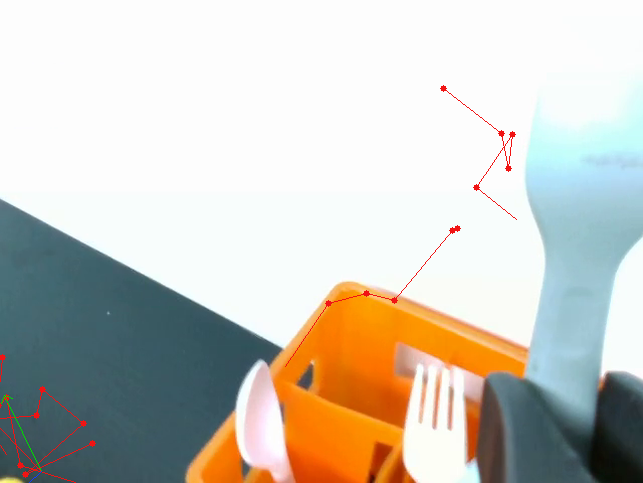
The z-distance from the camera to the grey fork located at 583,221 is 0.117 meters.
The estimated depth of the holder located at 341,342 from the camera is 0.354 meters.
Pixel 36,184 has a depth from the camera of 0.555 meters.
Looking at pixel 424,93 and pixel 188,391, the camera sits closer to pixel 424,93.
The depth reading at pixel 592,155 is 0.113 meters.
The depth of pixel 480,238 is 0.330 meters.
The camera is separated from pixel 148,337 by 0.475 meters.
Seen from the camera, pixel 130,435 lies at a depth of 0.410 meters.
